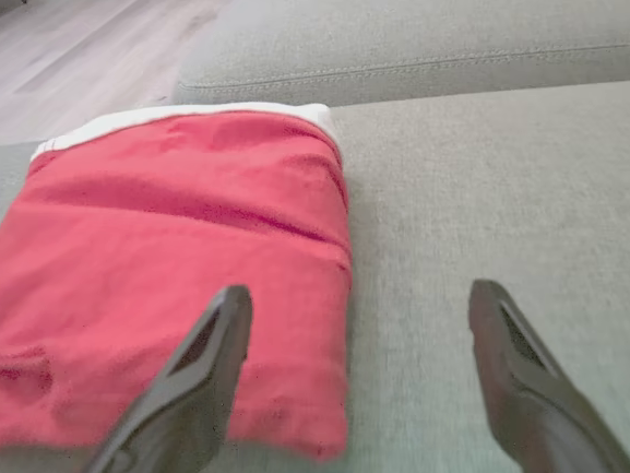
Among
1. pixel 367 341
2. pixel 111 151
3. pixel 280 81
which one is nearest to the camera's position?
pixel 367 341

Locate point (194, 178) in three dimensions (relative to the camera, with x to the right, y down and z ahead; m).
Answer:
(-0.044, -0.021, 0.203)

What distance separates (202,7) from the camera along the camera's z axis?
2.096m

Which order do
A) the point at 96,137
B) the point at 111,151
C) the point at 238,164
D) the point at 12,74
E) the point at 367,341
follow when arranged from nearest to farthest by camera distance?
the point at 367,341 < the point at 238,164 < the point at 111,151 < the point at 96,137 < the point at 12,74

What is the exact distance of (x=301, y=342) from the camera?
153 millimetres

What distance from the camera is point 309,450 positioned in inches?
5.63

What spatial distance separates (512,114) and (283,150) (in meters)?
0.168

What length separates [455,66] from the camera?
19.79 inches

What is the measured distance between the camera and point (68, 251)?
7.04 inches

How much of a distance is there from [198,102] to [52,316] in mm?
439

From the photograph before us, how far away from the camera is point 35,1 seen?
2.778 meters

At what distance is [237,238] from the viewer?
18.0 centimetres

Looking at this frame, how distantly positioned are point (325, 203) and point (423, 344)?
0.063m

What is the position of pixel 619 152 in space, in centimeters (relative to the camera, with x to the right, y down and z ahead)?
(15.2, -4.2, 25.9)

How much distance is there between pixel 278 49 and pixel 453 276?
0.416 meters

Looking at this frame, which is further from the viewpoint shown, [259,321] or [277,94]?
[277,94]

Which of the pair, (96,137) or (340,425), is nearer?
(340,425)

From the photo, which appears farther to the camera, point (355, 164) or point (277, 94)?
point (277, 94)

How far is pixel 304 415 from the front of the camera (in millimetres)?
141

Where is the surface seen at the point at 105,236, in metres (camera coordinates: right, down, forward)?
(-0.068, 0.000, 0.181)

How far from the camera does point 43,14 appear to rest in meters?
2.510

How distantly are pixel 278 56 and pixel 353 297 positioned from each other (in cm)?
40.6

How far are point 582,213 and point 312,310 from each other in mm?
134
